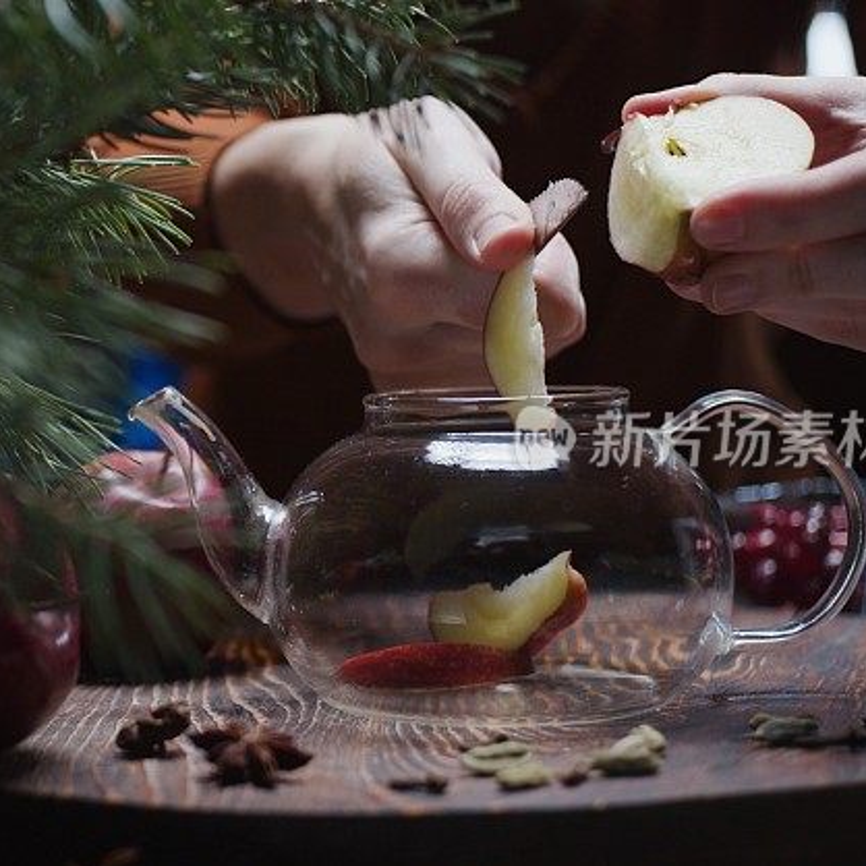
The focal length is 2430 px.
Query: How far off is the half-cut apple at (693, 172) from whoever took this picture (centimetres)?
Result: Approximately 76.3 cm
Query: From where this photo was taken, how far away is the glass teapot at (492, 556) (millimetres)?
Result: Approximately 694 mm
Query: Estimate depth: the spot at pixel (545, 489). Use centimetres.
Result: Approximately 70.3 cm
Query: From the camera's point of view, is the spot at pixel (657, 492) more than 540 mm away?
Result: Yes
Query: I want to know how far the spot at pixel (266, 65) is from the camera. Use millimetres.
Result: Approximately 576 mm
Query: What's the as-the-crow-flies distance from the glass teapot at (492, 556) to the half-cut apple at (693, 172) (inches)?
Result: Approximately 6.1 in
